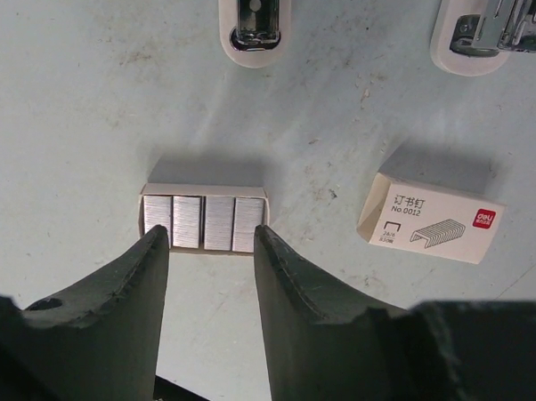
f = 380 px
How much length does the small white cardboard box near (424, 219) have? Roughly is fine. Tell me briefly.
Probably 6 cm.
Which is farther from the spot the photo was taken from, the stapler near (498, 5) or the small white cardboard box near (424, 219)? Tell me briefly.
The small white cardboard box, by depth.
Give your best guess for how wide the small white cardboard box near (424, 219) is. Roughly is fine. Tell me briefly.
Roughly 3 cm.
